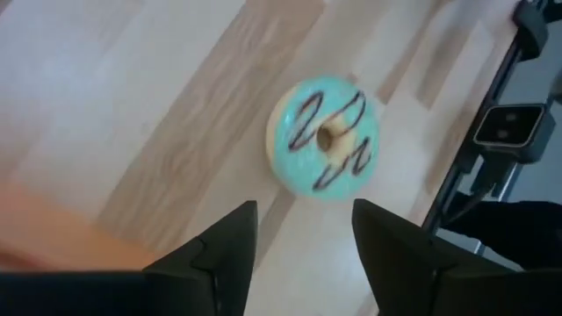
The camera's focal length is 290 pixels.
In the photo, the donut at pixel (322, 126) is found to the right of the gripper.
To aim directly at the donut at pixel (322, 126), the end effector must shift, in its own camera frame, up.
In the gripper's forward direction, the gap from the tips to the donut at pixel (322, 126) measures 0.09 m.
